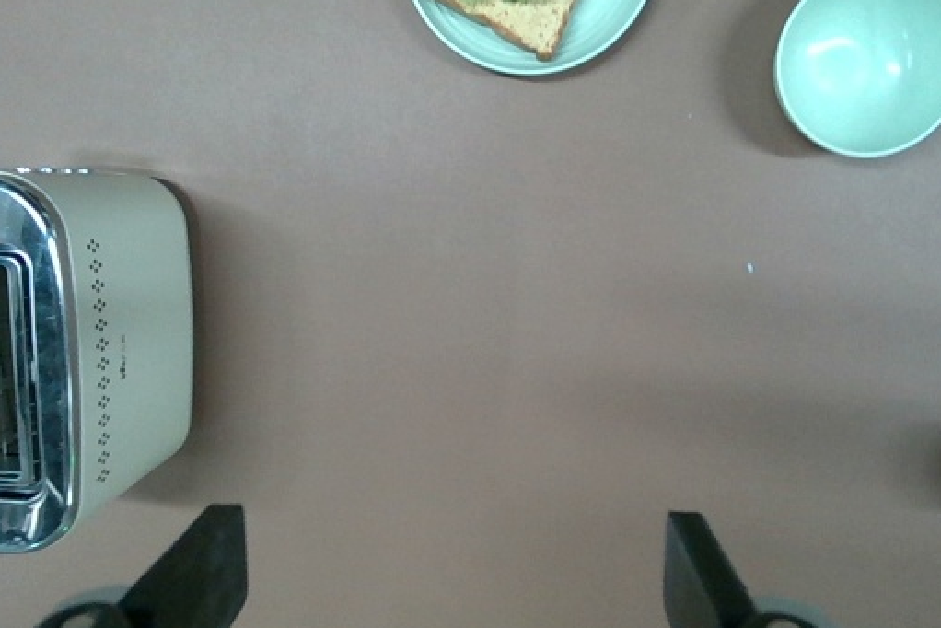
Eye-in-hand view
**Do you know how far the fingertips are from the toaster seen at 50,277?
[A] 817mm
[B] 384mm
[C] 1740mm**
[B]

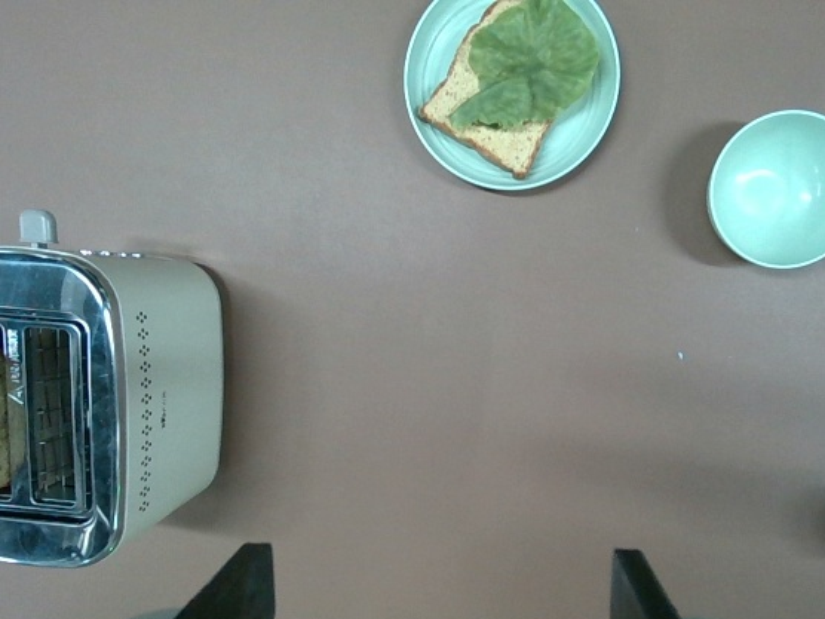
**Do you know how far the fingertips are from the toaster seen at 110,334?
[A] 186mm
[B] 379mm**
[B]

